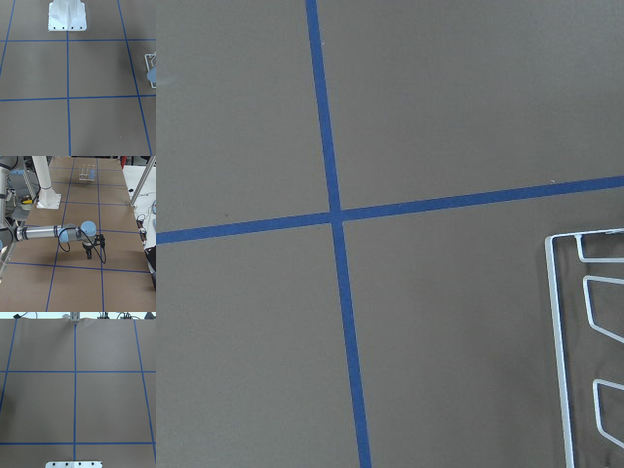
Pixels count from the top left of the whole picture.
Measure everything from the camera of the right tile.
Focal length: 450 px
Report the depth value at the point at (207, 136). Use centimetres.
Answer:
About 41.7 cm
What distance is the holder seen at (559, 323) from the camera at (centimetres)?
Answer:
About 39.6 cm
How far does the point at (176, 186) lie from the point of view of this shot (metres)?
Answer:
About 0.413 m
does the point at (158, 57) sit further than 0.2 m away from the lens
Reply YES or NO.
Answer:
YES
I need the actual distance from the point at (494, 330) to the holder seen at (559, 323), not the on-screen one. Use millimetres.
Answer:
About 55 mm
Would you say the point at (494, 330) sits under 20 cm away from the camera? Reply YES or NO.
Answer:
NO
